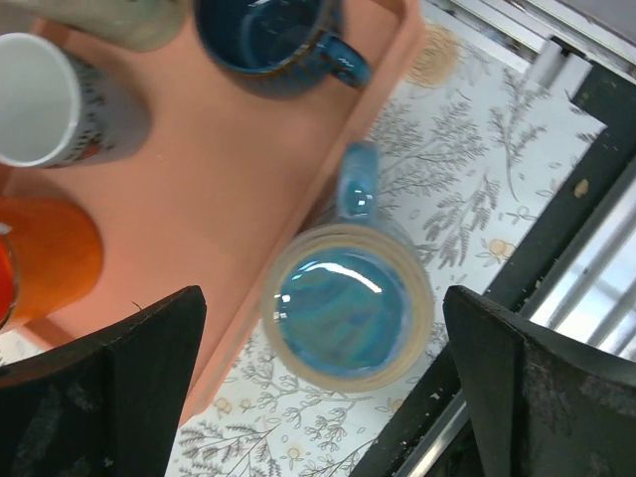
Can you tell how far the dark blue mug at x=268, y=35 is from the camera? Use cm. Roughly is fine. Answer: 29 centimetres
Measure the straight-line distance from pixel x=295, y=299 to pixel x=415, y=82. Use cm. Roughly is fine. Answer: 18 centimetres
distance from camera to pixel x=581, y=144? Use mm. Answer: 280 millimetres
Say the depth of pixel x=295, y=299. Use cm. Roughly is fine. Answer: 21 centimetres
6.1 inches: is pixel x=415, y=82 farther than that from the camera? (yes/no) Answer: yes
